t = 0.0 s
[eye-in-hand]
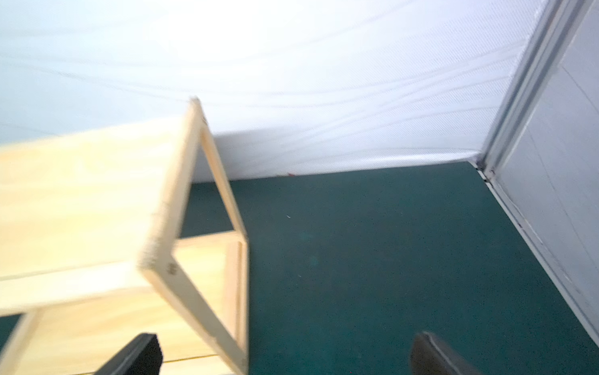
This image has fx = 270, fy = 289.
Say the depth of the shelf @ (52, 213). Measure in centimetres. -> Roughly 19.2 centimetres.
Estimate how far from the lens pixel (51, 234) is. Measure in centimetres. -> Roughly 17.8 centimetres.
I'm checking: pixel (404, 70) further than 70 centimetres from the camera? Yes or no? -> No.
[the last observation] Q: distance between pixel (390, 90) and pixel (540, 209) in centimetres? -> Roughly 27.3 centimetres.
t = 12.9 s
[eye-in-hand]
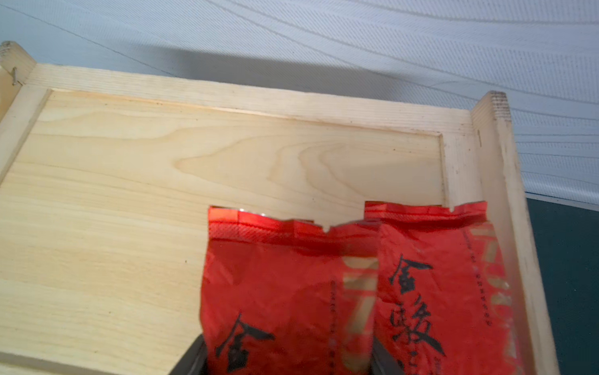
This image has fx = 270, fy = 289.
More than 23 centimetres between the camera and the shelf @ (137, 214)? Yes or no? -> No.
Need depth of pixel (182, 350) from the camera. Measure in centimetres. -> Roughly 11.9 centimetres.
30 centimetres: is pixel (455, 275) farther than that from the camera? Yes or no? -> No.
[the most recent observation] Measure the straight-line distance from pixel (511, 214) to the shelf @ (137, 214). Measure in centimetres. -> Roughly 19.1 centimetres.
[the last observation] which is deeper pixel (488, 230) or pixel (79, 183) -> Pixel (79, 183).
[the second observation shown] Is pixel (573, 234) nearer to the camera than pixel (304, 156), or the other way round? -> Pixel (304, 156).
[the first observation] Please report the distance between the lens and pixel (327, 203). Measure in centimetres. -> Roughly 47.9 centimetres.
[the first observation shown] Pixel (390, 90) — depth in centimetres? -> Roughly 45.5 centimetres.
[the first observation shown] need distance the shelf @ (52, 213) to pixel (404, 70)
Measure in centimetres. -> Roughly 46.3 centimetres.
